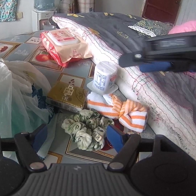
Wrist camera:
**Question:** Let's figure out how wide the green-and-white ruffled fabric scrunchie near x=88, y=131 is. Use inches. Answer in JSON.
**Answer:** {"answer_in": 2.9}

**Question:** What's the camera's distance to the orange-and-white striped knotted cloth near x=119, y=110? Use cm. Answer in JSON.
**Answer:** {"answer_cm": 25.1}

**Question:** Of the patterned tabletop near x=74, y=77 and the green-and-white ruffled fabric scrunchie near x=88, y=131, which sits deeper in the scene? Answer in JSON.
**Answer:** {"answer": "patterned tabletop"}

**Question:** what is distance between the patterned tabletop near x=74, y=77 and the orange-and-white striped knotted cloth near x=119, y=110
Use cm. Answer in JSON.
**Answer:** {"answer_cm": 15.7}

